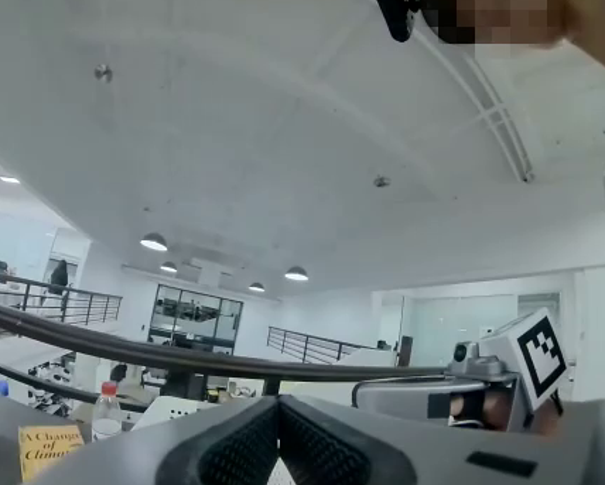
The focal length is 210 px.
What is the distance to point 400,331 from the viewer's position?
14.827 ft

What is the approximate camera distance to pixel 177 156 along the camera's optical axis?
2992 millimetres

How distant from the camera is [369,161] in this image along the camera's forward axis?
298.8cm

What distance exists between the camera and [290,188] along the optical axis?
3609mm

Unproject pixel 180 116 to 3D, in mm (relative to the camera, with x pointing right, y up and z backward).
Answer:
(-1534, 1749, -2434)

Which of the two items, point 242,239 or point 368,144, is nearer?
point 368,144

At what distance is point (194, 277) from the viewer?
21.170 feet

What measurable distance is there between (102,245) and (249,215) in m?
4.024

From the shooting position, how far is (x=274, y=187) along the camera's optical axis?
360.9 centimetres

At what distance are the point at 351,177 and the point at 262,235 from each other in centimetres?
245.4

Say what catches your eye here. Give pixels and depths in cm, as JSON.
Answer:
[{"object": "white ceiling", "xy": [239, 91], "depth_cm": 224.1}]

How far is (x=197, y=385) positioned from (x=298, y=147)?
308.22 inches

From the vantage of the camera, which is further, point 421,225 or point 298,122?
point 421,225

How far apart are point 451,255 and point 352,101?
2857mm

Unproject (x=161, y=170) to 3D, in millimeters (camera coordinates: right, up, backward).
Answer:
(-2360, 1351, -3208)

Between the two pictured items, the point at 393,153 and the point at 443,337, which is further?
the point at 443,337

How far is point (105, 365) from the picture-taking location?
4.204 meters

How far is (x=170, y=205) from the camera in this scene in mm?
4012
